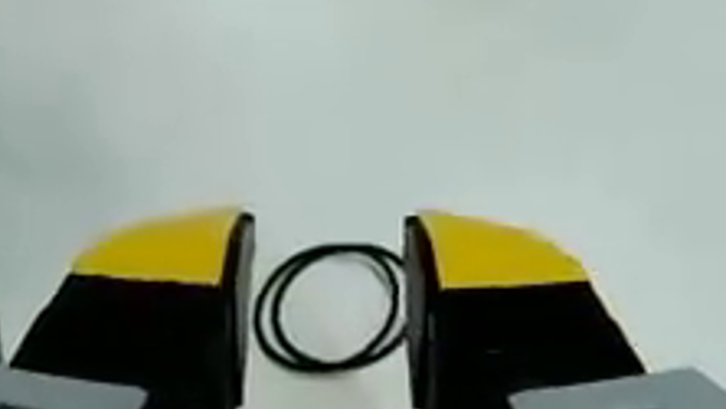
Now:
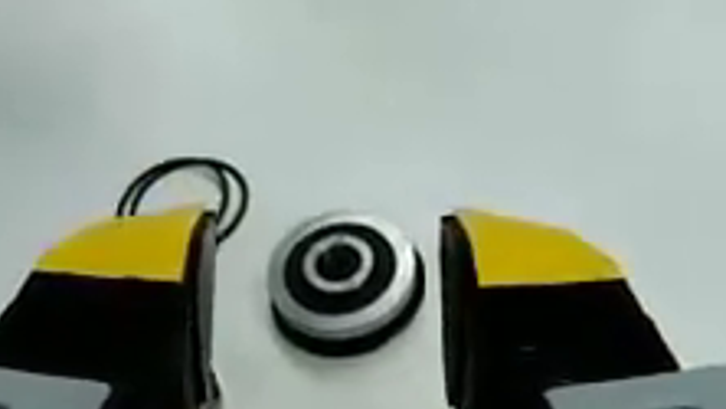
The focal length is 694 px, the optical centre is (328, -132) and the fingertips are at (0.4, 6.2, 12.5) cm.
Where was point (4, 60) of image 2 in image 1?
[80, 83]
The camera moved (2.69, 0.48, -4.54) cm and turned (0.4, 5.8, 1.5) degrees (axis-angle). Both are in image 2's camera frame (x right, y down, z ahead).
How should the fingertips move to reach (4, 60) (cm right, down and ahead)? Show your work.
In image 1: (80, 83)
Lens distortion: too large to triangulate
Depth by eye ≈ 30.8 cm
Right of the camera ≈ -16.0 cm
Down from the camera ≈ 9.5 cm
From the fingertips = (right, down, depth) − fingertips = (-16.0, 9.5, 30.8) − (0.4, 6.2, 12.5) = (-16.4, 3.3, 18.3) cm
Between the fingers? no
